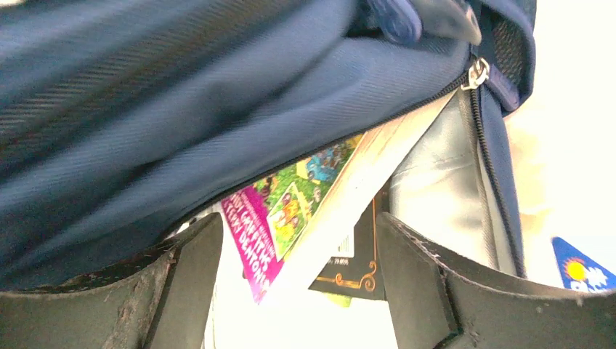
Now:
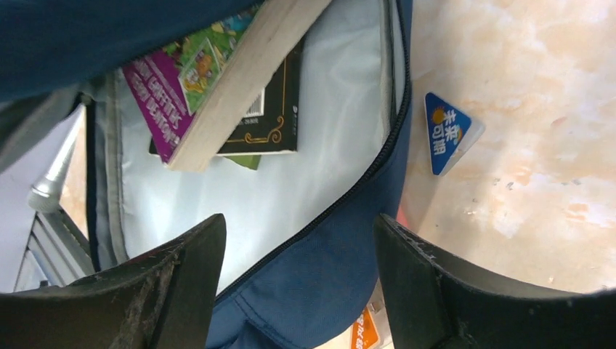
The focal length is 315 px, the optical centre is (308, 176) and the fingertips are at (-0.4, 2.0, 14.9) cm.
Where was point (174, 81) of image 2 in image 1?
[263, 219]
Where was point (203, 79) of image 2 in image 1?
[290, 225]
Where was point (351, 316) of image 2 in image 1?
out of view
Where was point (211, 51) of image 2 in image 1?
[297, 196]
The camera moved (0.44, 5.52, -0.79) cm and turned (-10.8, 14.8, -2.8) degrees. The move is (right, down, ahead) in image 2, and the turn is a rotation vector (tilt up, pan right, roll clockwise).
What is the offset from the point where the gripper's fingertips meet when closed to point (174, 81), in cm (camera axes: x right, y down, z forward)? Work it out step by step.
Same point in image 1: (263, 219)
Lens distortion: small
With the camera's turn undone = (263, 219) rotated by (10.8, -14.8, 2.8) degrees = (174, 156)
Parallax in y = 156 - 81 = 75 px
Pixels from centre = 156 - 176 = -20 px
Depth = (focal length × move down - pixels from centre × move ahead) / parallax = (315 × 5.52 - (-20) × (-0.79)) / 75 = (1738.8 - 15.8) / 75 = 1723 / 75 = 23.0 cm
Right of the camera = (x - centre x) × depth / focal length = (174 - 308) × 23.0 / 315 = -9.8 cm
Down from the camera = (y - centre y) × depth / focal length = (81 - 176) × 23.0 / 315 = -6.9 cm
Offset = (right, down, depth) - fingertips = (-9.8, -6.9, 23.0) - (-0.4, 2.0, 14.9) = (-9.4, -8.9, 8.1) cm
Would closing now pinch that exact spot? no
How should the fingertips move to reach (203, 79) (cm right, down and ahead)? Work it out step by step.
Same point in image 1: (290, 225)
Lens distortion: small
With the camera's turn undone = (290, 225) rotated by (10.8, -14.8, 2.8) degrees = (205, 163)
Parallax in y = 163 - 79 = 84 px
Pixels from centre = 163 - 176 = -13 px
Depth = (focal length × move down - pixels from centre × move ahead) / parallax = (315 × 5.52 - (-13) × (-0.79)) / 84 = (1738.8 - 10.27) / 84 = 1728.53 / 84 = 20.6 cm
Right of the camera = (x - centre x) × depth / focal length = (203 - 308) × 20.6 / 315 = -6.9 cm
Down from the camera = (y - centre y) × depth / focal length = (79 - 176) × 20.6 / 315 = -6.3 cm
Offset = (right, down, depth) - fingertips = (-6.9, -6.3, 20.6) - (-0.4, 2.0, 14.9) = (-6.5, -8.3, 5.7) cm
Would closing now pinch that exact spot? no
